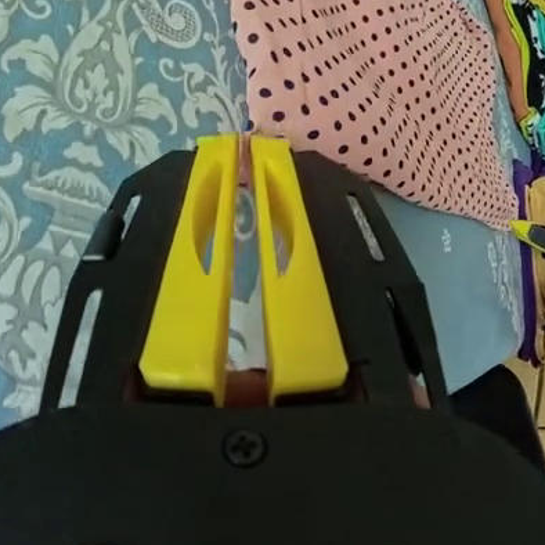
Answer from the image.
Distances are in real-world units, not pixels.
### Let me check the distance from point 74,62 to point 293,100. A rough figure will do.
About 16 centimetres, straight-line.

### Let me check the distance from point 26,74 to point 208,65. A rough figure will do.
About 13 centimetres, straight-line.

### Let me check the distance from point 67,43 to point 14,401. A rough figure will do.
About 20 centimetres, straight-line.

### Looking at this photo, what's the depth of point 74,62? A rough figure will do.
Close to 18 centimetres.

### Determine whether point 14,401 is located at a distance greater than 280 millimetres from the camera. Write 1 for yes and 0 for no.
0

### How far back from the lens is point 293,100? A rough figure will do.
Close to 26 centimetres.

